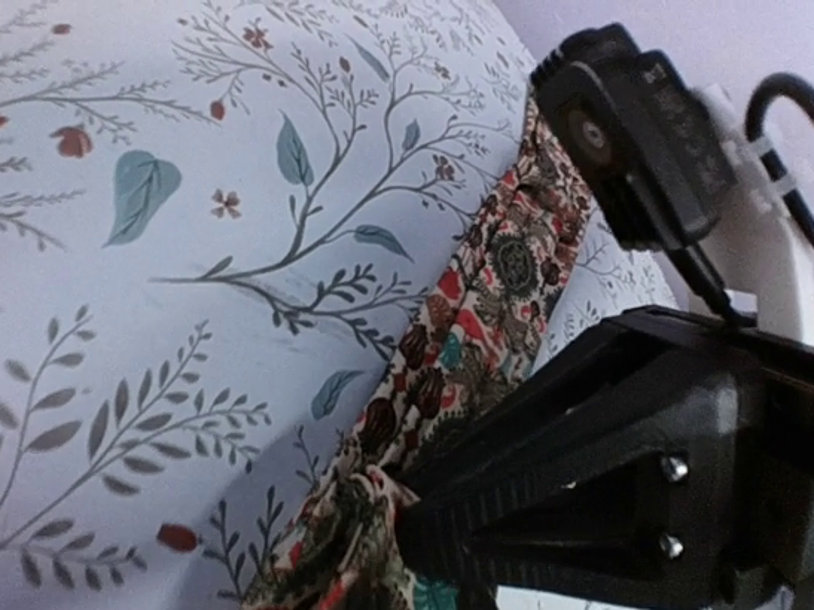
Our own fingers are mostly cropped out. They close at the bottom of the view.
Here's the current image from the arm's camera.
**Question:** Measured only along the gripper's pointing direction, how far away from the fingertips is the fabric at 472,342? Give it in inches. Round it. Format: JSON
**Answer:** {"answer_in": 4}

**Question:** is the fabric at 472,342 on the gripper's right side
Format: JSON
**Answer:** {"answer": true}

